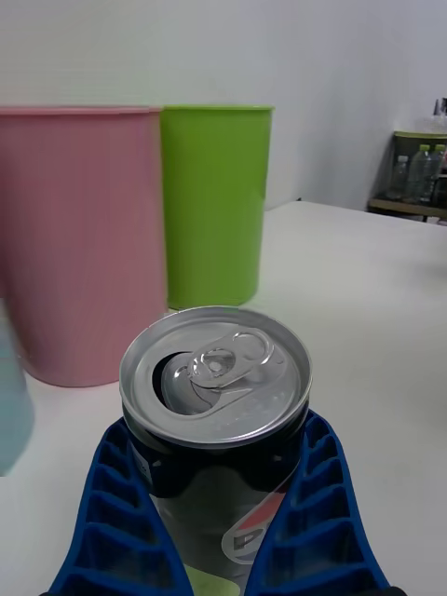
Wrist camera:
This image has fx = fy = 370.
I'd like the distance from the camera to the pink bin at pixel 80,242. Answer in a sentence.
The camera is separated from the pink bin at pixel 80,242 by 0.263m.

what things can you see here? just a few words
opened drink can, pink, green and pale blue bins, white table, plastic bottles, blue gripper fingers

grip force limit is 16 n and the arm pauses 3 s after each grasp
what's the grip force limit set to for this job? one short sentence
the grip force limit is 16 n.

Determine the distance from the pink bin at pixel 80,242 to the point at 318,229. Answer in a sentence.
The real-world distance between the pink bin at pixel 80,242 and the point at 318,229 is approximately 0.551m.

Which of the two, the point at 65,175 or the point at 331,348, is further from the camera? Answer in a sentence.
Between the point at 65,175 and the point at 331,348, the more distant from the lens is the point at 331,348.

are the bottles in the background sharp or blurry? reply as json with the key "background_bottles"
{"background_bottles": "blurry"}

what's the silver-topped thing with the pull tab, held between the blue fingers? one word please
can

